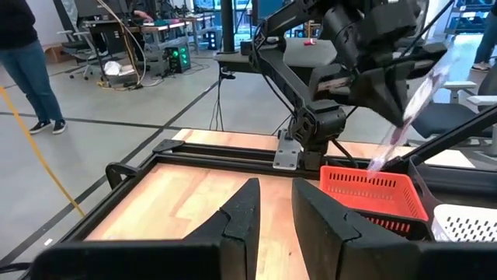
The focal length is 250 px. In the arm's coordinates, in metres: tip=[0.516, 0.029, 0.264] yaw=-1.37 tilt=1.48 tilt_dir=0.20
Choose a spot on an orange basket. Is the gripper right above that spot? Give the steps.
Orange basket: pixel (382, 197)
Where the gripper would land: below the image
Error right in the image ~ 0.226 m
Error up in the image ~ 0.281 m
Image right, in the arm's axes = (cos(yaw), sin(yaw)) = (cos(-1.37), sin(-1.37)) = (0.199, -0.980)
Image up, in the arm's axes = (-sin(yaw), cos(yaw)) = (0.980, 0.199)
Move = error right * image right + error up * image up = 0.226 * (0.199, -0.980) + 0.281 * (0.980, 0.199) = (0.320, -0.166) m
Goal = tip + move = (0.516, 0.029) + (0.320, -0.166) = (0.836, -0.137) m
Length of the move = sqrt(0.320**2 + (-0.166)**2) = 0.360 m
Lined up (within 0.02 m)? 0.360 >= 0.02, so no
